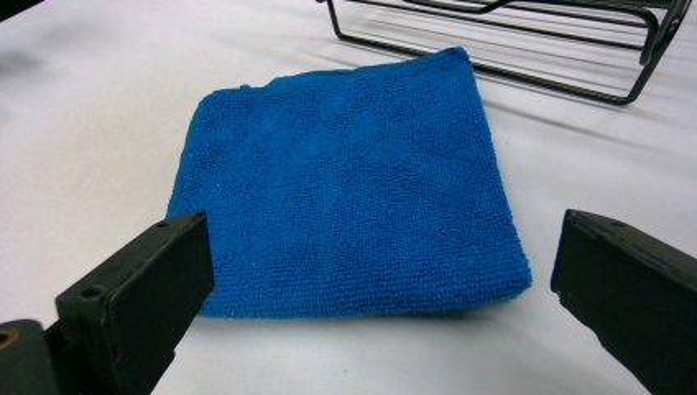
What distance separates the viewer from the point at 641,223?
14.6cm

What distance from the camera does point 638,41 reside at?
0.693ft

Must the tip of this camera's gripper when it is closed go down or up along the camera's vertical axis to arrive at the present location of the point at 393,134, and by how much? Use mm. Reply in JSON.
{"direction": "up", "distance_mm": 39}

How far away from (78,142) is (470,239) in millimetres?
284

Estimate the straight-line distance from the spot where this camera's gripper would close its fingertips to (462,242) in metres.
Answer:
0.049

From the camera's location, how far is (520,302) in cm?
13.6

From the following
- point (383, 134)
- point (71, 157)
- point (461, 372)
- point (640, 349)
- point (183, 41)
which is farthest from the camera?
point (183, 41)

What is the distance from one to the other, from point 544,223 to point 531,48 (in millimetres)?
133

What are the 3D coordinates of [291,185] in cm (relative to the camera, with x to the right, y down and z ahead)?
(-2.7, -0.6, 17.5)

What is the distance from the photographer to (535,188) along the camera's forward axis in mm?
165

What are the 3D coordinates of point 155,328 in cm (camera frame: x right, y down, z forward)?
(-3.6, 2.5, 6.7)

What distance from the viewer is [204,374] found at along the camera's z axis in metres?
0.142

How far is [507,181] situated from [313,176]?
94 millimetres

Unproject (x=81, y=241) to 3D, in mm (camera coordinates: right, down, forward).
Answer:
(-151, 25, 201)

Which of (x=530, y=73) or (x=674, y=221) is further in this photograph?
(x=530, y=73)

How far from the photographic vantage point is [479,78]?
22.1 cm

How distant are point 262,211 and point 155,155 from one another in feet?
0.381

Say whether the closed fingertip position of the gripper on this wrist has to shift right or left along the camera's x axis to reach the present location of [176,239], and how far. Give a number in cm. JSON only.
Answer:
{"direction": "left", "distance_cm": 4.5}

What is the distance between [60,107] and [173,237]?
320mm

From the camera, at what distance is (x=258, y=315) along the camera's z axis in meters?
0.143

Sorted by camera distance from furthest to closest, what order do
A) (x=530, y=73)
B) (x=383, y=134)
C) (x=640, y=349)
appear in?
(x=530, y=73), (x=383, y=134), (x=640, y=349)

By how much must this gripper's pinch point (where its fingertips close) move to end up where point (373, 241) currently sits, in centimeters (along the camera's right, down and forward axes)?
(0.2, 1.2, 3.7)

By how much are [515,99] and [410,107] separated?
0.064 meters

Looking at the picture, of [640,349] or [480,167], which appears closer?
[640,349]

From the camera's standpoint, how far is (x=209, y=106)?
0.219 metres

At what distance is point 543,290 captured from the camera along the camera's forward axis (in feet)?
0.450

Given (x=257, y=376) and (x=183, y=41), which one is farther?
(x=183, y=41)
